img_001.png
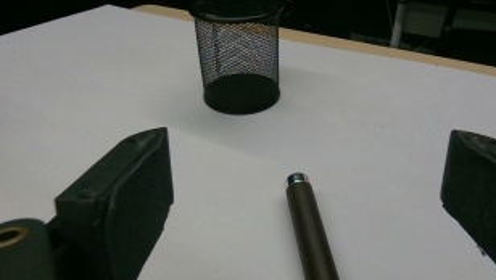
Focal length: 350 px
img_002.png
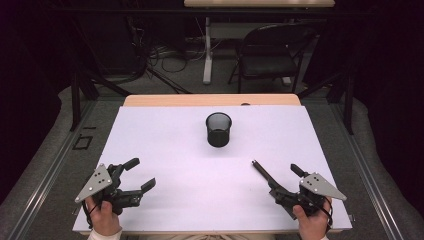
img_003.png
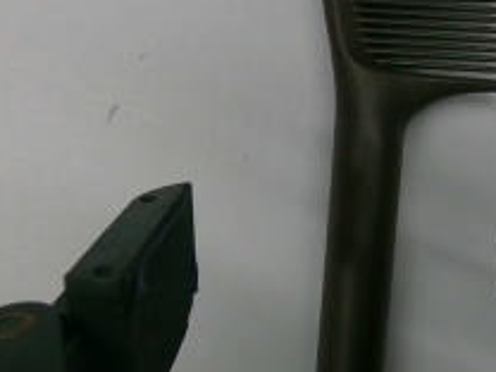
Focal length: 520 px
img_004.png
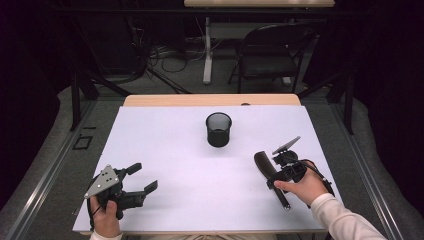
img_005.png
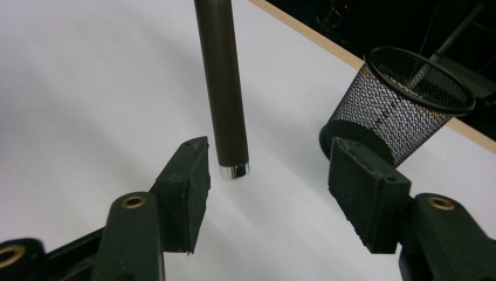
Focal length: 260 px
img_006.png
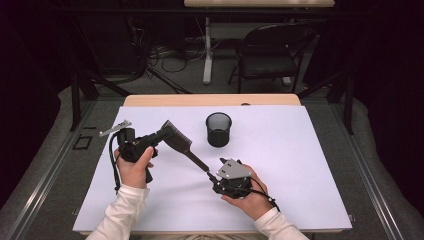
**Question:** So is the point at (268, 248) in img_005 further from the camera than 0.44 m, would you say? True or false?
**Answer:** False

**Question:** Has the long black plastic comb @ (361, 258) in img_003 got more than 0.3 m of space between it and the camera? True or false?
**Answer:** False

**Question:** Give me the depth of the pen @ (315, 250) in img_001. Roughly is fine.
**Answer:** 0.20 m

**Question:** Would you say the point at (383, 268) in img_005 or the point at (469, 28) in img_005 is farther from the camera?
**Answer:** The point at (469, 28) in img_005

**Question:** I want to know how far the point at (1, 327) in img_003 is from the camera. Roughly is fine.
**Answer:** 0.07 m

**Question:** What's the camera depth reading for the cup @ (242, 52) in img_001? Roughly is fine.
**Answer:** 0.31 m

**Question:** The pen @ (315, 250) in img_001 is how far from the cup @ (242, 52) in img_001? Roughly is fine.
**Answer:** 0.19 m

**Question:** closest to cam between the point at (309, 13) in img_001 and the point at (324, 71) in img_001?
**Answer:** The point at (324, 71) in img_001

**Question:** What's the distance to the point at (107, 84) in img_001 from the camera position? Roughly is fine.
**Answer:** 0.42 m

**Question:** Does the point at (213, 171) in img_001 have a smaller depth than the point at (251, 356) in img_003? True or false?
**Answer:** False

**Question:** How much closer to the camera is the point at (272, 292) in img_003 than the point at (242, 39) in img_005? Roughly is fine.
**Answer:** 0.23 m

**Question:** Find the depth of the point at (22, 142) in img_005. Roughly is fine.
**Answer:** 0.19 m

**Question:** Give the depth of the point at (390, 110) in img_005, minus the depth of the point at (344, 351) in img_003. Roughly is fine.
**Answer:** 0.05 m

